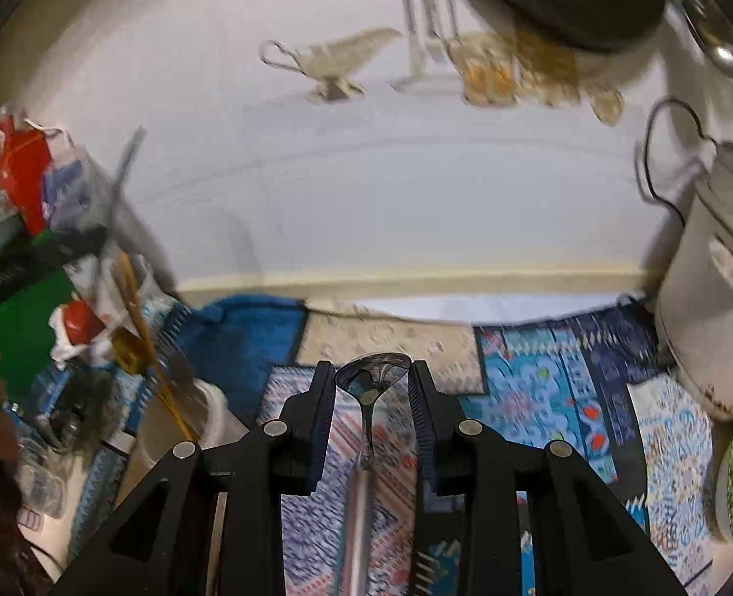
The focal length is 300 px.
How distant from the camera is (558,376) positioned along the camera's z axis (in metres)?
0.274

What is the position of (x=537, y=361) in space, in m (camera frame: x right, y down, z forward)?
(0.190, 0.071, 0.293)

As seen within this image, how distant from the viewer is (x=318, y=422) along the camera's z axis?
85mm

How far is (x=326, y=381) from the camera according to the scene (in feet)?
0.347

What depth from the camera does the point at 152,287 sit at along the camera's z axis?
1.192 feet

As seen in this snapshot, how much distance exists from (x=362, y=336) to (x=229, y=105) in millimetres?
307

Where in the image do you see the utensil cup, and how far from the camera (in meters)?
(179, 428), 0.218 meters

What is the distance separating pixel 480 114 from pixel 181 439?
0.417m

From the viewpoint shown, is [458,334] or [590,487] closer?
[590,487]

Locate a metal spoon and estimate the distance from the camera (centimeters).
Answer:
[371, 372], 13.3 centimeters

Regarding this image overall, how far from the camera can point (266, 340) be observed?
379mm

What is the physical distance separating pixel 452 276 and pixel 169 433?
1.160 ft

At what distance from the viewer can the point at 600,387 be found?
0.244m

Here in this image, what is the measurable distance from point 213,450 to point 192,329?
39.8 cm

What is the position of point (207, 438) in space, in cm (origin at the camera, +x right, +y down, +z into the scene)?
(-11.8, 10.4, 18.5)

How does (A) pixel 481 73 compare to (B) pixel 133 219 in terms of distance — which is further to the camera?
(B) pixel 133 219

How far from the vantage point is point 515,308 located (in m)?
0.345

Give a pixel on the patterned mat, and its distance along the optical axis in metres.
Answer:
(547,404), 0.254 metres

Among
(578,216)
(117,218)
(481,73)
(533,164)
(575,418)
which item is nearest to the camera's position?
(481,73)

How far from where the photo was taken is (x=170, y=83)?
223 millimetres
